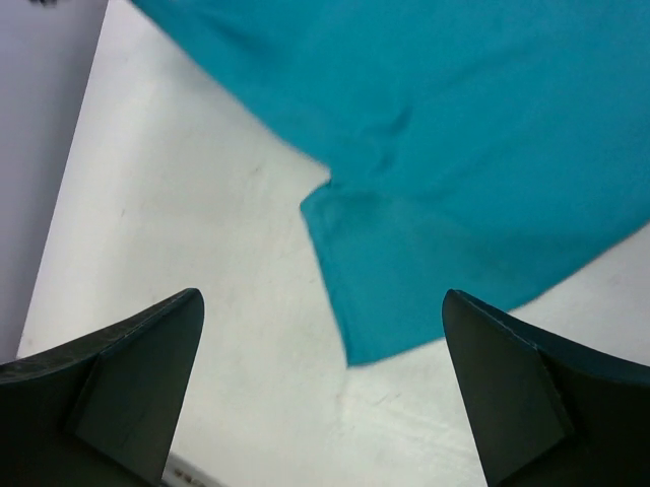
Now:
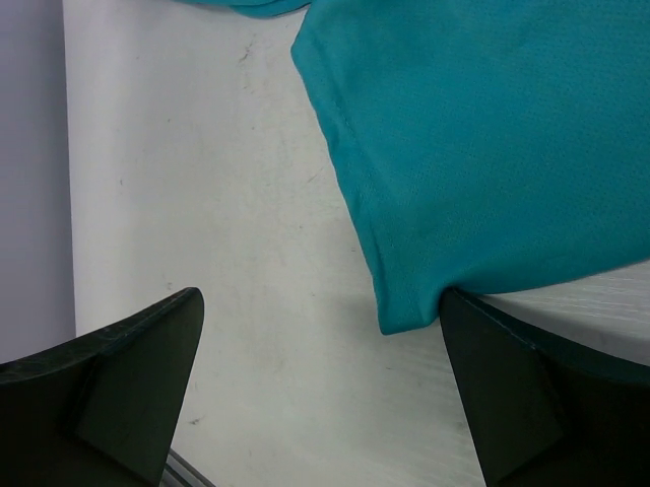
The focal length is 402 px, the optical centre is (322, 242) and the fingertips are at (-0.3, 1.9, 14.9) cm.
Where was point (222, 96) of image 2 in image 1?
[233, 186]
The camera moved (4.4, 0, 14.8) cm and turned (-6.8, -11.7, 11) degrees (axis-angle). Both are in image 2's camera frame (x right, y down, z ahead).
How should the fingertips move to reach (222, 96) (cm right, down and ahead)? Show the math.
Match in image 1: (233, 186)
Lens distortion: small
With the camera's turn undone = (233, 186) rotated by (6.8, 11.7, -11) degrees = (302, 149)
Parallax in x = 302 - 222 = 80 px
Pixels from centre = 302 - 322 = -20 px
Depth = (focal length · move right - pixels from centre · move ahead) / parallax = (402 · 4.4 - (-20) · 14.8) / 80 = (1768.8 - (-296)) / 80 = 2064.8 / 80 = 25.8 cm
Right of the camera = (x - centre x) · depth / focal length = (222 - 322) · 25.8 / 402 = -6.4 cm
Down from the camera = (y - centre y) · depth / focal length = (96 - 242) · 25.8 / 402 = -9.4 cm
Offset = (right, down, depth) - fingertips = (-6.4, -9.4, 25.8) - (-0.3, 1.9, 14.9) = (-6.1, -11.3, 10.9) cm
Between the fingers? no
